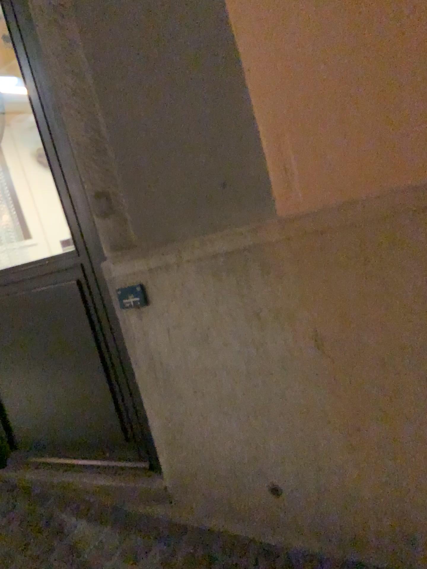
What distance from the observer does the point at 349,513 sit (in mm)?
1356

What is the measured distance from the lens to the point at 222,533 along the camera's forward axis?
5.15 ft

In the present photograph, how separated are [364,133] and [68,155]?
37.3 inches

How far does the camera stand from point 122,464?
1840mm

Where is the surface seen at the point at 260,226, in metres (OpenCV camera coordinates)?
(0.13, -0.14, 1.28)

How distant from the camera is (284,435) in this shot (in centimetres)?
139

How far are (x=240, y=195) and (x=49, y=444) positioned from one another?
1408 millimetres

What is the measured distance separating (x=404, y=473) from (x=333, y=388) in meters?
0.28

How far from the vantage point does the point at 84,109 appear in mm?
1492

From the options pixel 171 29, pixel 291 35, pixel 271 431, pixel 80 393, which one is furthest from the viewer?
pixel 80 393

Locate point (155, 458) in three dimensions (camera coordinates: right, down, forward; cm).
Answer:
(-20, 65, 172)

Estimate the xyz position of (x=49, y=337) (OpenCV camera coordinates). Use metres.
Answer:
(-0.64, 0.23, 1.88)

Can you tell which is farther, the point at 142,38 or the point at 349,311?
the point at 142,38

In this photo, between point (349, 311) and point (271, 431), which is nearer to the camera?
point (349, 311)

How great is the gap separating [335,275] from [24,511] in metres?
1.56

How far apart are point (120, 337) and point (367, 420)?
84cm

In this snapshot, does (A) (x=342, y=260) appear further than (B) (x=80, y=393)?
No

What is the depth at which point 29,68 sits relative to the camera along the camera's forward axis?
1.59 meters

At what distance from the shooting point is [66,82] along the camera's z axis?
4.91 feet

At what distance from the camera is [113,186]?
1505 mm

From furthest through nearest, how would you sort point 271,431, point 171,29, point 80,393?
1. point 80,393
2. point 271,431
3. point 171,29

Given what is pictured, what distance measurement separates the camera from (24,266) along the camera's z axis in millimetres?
1851

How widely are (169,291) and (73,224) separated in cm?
46
